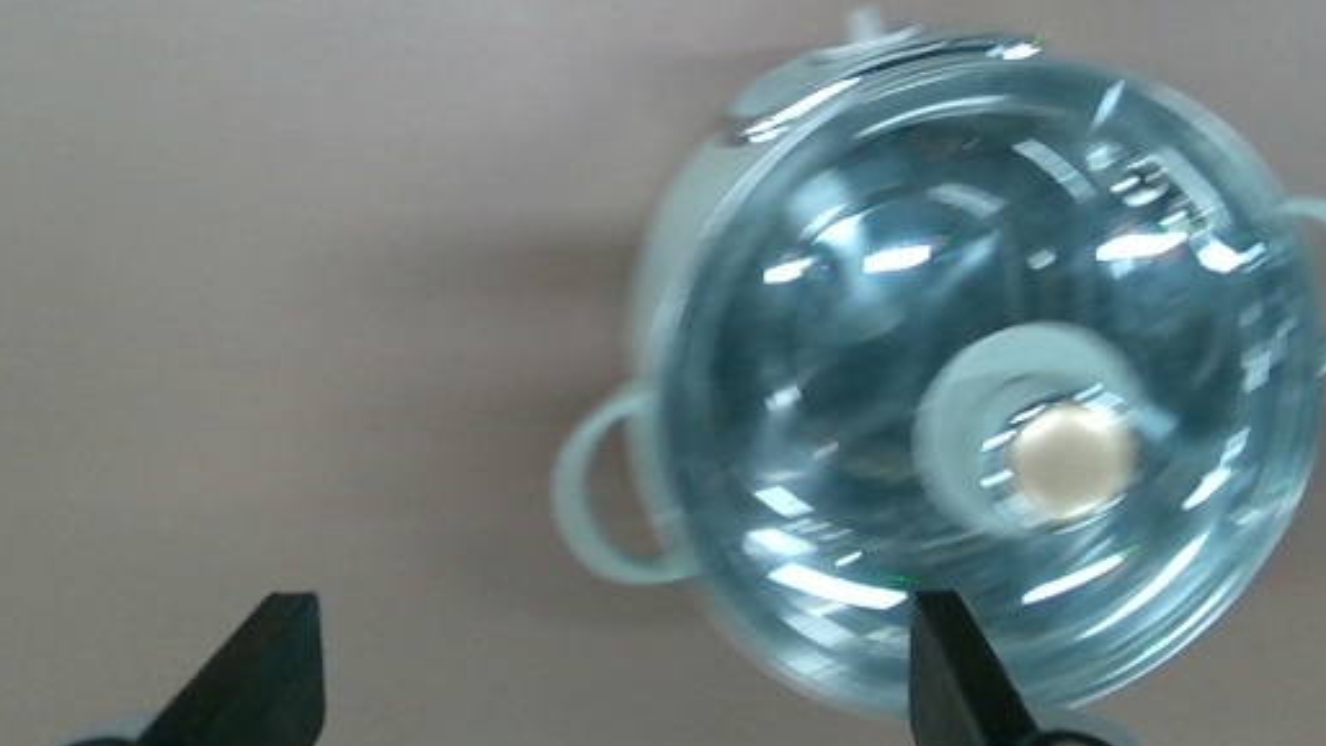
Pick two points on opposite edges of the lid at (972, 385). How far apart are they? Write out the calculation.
Actual span ≈ 24.1 cm
Endpoints: (659, 385), (1316, 385)
Span in the image = 1316 - 659 = 657 px
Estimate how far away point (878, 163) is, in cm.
35.8
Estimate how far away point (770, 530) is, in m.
0.368
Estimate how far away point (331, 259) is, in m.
0.451
